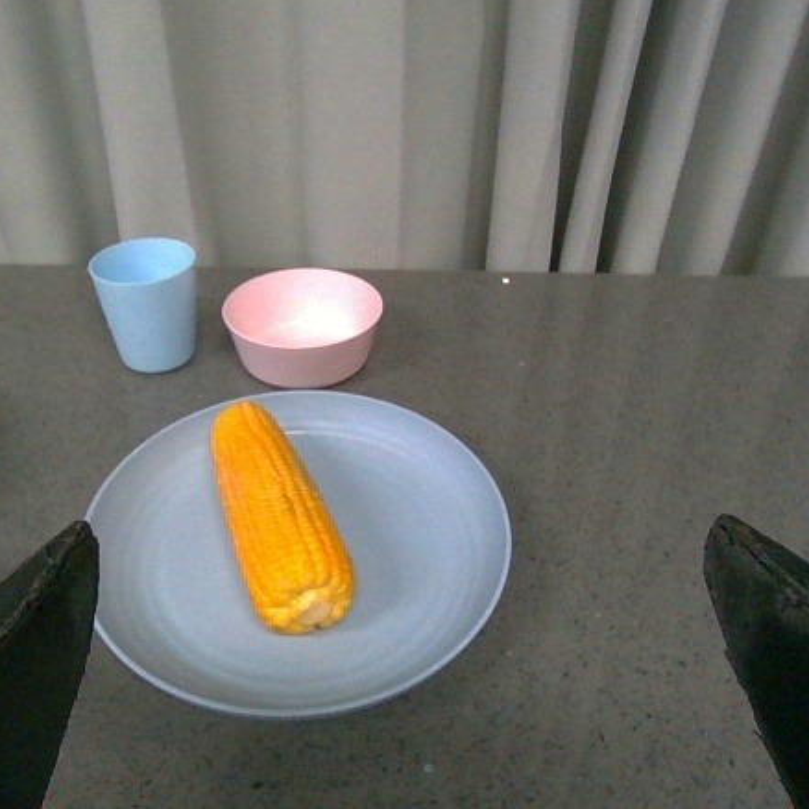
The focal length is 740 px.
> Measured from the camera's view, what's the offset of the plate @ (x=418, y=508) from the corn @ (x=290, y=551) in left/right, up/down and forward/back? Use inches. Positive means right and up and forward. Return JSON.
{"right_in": 2.7, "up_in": 0.2, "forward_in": 3.2}
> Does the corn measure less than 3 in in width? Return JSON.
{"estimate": true}
